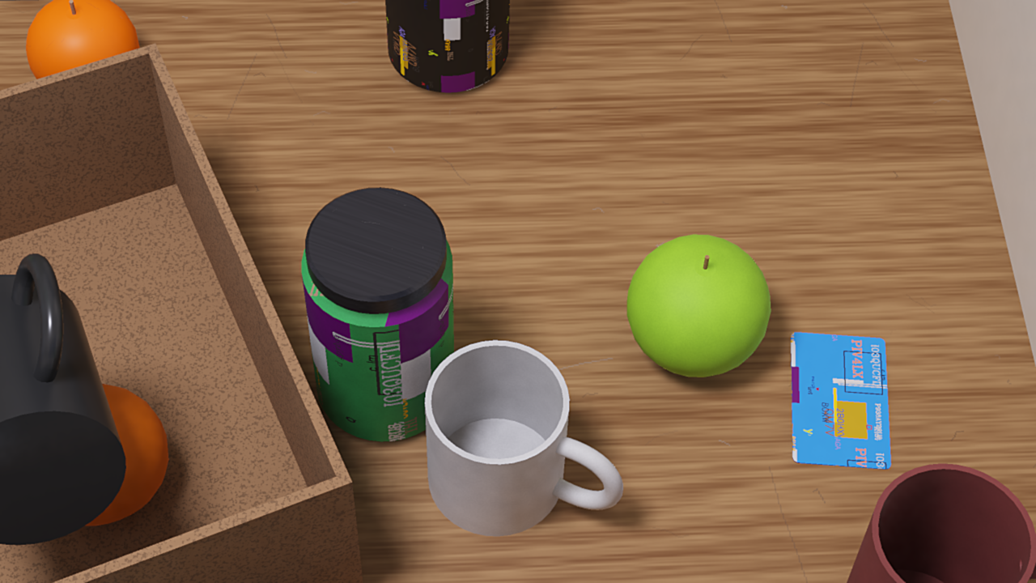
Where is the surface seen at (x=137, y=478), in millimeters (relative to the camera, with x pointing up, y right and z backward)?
(-95, -194, -951)

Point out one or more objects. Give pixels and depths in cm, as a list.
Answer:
- card (839, 401): 104.8 cm

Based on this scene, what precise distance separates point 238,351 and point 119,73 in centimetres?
16.8

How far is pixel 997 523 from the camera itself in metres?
0.91

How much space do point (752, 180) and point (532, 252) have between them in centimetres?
14.5

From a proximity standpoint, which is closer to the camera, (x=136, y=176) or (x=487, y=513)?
(x=487, y=513)

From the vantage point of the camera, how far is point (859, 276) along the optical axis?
3.602ft

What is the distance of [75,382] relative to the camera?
865 millimetres

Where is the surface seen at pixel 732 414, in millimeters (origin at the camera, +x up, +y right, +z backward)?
(-69, 120, -1042)

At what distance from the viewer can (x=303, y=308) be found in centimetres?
107.7

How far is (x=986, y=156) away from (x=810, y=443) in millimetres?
242

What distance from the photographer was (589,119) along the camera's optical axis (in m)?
1.16

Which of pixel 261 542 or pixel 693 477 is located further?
pixel 693 477

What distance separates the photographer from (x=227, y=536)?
0.87m

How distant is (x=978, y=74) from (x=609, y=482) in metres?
0.40

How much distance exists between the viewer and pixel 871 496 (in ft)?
3.33

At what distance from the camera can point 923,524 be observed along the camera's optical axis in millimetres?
943
